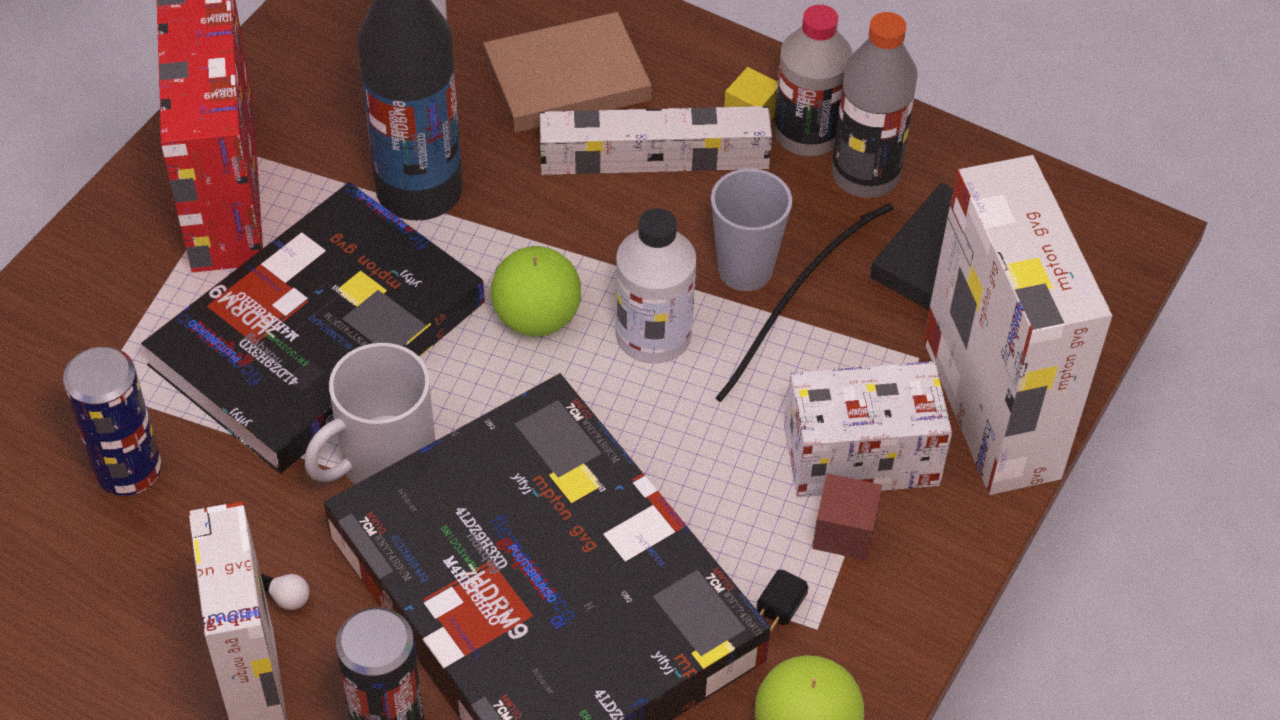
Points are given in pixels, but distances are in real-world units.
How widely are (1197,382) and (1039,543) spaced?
12.09 inches

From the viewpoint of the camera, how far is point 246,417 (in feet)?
5.728

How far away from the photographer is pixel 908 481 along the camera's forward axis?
5.721 ft

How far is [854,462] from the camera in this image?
1.713m

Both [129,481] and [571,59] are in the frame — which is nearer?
[129,481]

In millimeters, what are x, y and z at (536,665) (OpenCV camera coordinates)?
(-75, 221, 1593)

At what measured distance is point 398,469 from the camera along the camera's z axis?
1.692 m

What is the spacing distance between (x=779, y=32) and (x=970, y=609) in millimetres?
1386

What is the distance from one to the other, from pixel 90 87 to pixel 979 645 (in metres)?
1.344

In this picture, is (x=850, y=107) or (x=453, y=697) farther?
(x=850, y=107)

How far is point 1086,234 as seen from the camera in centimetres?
191.2

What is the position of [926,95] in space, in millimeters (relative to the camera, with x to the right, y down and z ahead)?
(372, -343, 2861)

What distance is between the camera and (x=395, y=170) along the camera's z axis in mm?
1859

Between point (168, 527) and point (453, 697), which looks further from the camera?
point (168, 527)

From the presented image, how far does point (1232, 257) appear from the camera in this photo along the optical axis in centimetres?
270.8

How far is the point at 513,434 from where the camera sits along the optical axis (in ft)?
5.620

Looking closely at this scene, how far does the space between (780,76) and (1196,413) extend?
0.895 metres
